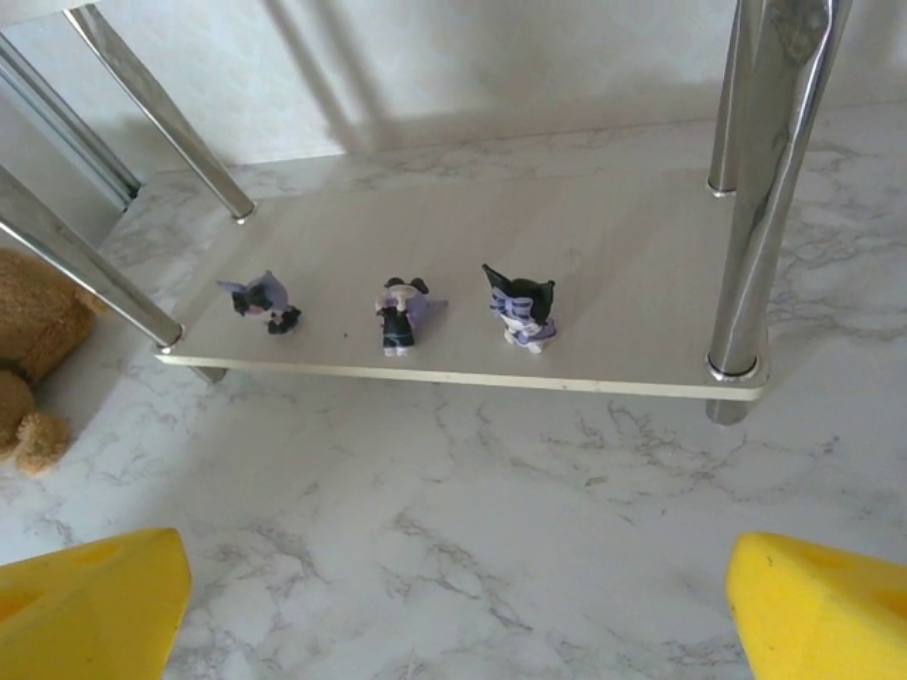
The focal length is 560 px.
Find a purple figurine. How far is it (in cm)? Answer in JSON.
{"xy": [262, 296], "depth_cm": 42.4}
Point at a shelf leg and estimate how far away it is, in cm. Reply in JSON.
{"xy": [801, 31], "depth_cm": 17.3}
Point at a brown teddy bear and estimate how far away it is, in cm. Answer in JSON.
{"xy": [48, 312], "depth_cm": 58.6}
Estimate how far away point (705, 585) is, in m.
0.337
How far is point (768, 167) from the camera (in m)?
0.214
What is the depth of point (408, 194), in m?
0.523
